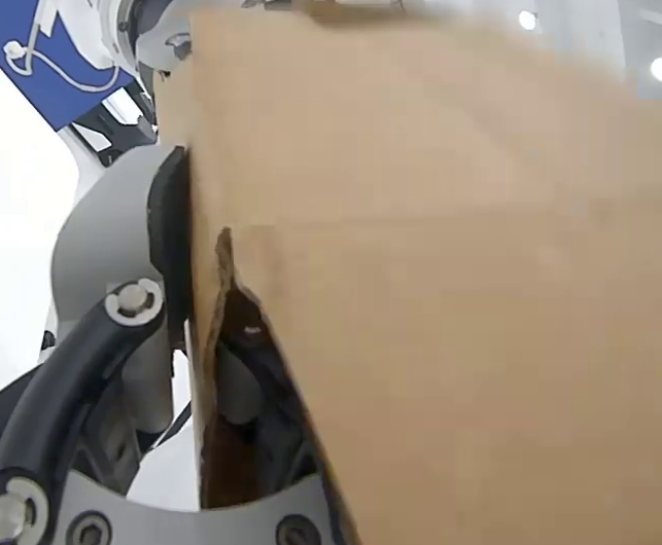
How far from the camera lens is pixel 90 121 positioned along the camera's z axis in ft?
7.633

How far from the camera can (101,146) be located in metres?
2.511

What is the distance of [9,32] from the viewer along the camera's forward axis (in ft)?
3.893

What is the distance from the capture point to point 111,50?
0.282 meters

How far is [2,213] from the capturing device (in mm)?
455

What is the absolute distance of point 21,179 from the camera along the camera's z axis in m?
0.514

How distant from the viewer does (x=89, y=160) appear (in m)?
2.380

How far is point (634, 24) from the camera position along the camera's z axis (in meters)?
6.000

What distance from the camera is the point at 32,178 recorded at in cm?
54.0
